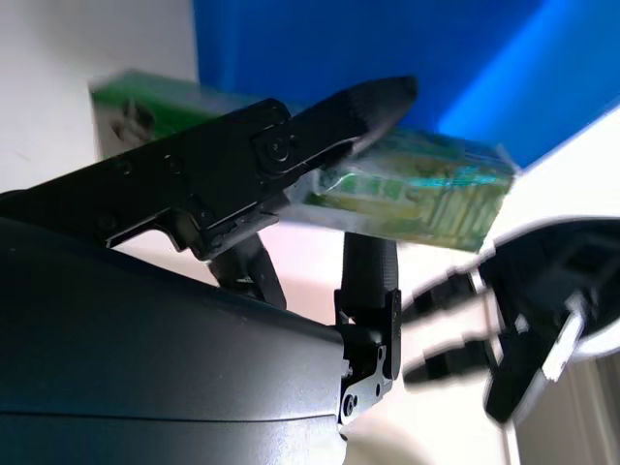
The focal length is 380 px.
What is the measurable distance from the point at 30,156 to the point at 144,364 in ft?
0.952

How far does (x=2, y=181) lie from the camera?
11.81 inches

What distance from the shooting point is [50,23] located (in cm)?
18.8

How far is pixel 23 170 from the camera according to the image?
287 mm

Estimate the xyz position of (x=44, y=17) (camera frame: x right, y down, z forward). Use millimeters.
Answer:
(-135, -106, 186)

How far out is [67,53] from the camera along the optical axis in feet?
0.665

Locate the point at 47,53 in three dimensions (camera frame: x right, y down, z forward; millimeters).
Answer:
(-145, -96, 202)

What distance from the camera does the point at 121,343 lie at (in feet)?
0.183

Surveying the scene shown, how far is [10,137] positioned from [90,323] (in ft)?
0.911

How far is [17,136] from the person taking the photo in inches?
10.00

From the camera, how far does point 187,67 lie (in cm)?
21.6

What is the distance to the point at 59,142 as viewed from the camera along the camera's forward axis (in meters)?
0.261

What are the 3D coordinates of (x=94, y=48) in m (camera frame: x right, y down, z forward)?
(-0.120, -0.099, 0.202)

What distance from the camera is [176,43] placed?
0.666 ft
